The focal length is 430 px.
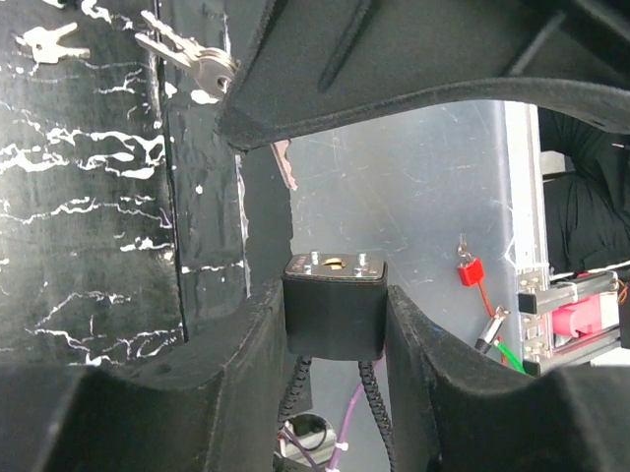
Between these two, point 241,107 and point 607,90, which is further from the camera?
point 241,107

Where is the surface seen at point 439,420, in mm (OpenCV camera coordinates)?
(18, 27, 60)

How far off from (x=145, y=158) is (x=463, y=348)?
0.369m

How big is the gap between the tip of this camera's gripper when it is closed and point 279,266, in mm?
306

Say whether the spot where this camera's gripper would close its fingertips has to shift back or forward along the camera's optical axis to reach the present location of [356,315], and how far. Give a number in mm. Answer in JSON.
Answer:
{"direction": "back", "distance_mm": 18}

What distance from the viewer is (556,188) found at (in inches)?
34.21

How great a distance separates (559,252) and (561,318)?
203 millimetres

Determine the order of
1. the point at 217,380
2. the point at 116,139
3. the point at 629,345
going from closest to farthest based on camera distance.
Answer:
the point at 217,380 → the point at 116,139 → the point at 629,345

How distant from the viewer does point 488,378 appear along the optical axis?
68 mm

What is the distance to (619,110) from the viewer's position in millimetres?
88

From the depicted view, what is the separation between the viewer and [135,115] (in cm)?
39.0

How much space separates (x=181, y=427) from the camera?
5.2 cm

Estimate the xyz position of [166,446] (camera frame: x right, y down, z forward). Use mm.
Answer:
(-18, 26, 53)

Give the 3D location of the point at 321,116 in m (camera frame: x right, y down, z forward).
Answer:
(0.002, -0.033, 0.119)

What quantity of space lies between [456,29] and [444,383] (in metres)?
0.084

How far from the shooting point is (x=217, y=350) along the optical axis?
0.086 metres

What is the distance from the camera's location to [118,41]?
1.262ft

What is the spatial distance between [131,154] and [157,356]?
7.17 inches

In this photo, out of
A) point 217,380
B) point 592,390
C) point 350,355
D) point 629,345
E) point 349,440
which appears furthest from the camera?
point 629,345

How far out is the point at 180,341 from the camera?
15.83 inches

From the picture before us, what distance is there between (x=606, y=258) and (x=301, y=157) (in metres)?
0.708

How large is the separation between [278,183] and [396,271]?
189 millimetres

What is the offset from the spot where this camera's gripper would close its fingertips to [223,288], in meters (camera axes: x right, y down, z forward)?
(-0.096, 0.033, 0.276)

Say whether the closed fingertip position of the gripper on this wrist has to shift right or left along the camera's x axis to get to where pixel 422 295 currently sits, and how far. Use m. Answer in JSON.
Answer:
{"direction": "right", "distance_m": 0.135}

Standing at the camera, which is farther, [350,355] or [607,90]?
[350,355]

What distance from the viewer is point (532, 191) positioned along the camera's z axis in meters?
0.673

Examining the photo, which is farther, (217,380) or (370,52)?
(370,52)
